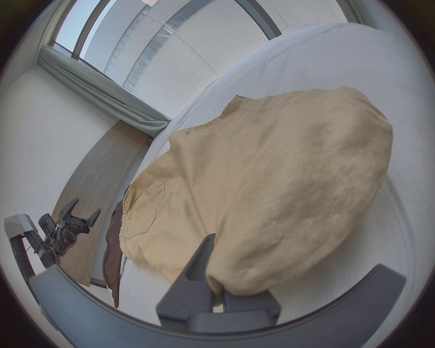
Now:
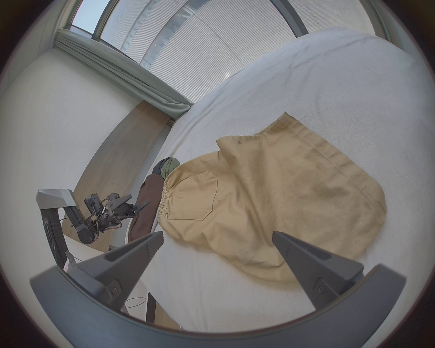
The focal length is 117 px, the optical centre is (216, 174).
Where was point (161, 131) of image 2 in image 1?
[139, 151]
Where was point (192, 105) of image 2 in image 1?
[169, 121]
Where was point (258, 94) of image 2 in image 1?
[230, 93]
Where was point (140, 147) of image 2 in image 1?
[116, 169]
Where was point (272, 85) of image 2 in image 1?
[245, 81]
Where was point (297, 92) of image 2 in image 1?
[276, 78]
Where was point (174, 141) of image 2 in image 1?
[148, 160]
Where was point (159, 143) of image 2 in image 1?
[137, 163]
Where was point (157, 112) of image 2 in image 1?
[135, 131]
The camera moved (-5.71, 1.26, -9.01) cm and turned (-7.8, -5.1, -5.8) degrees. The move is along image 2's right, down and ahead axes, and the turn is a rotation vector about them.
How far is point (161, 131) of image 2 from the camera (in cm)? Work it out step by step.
Match in image 1: (139, 151)
Lens distortion: too large to triangulate
Estimated depth ≈ 119.0 cm
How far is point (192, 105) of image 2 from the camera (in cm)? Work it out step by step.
Match in image 1: (169, 121)
Lens distortion: too large to triangulate
Estimated depth ≈ 117.0 cm
